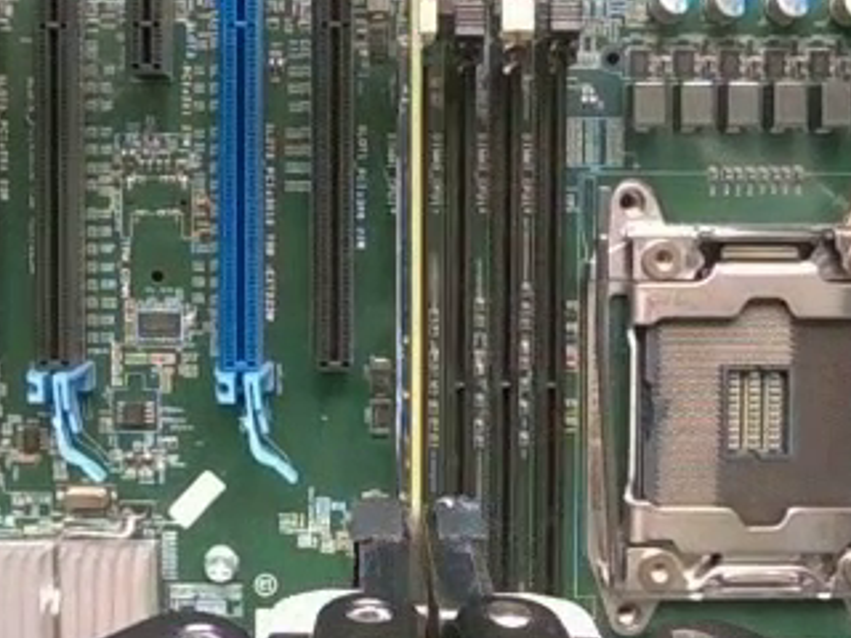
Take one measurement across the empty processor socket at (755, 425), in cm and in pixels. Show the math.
Real span ≈ 8.4 cm
Edges: (755, 227), (755, 596)
Span in the image = 596 - 227 = 369 px
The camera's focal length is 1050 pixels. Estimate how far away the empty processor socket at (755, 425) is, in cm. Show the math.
Distance = focal length * real span / span in the image = 1050 * 8.4 / 369 = 23.9 cm
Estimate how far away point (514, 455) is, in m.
0.237
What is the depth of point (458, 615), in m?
0.117
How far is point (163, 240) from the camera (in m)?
0.239
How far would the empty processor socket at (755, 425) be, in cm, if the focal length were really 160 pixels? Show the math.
Distance = focal length * real span / span in the image = 160 * 8.4 / 369 = 3.6 cm
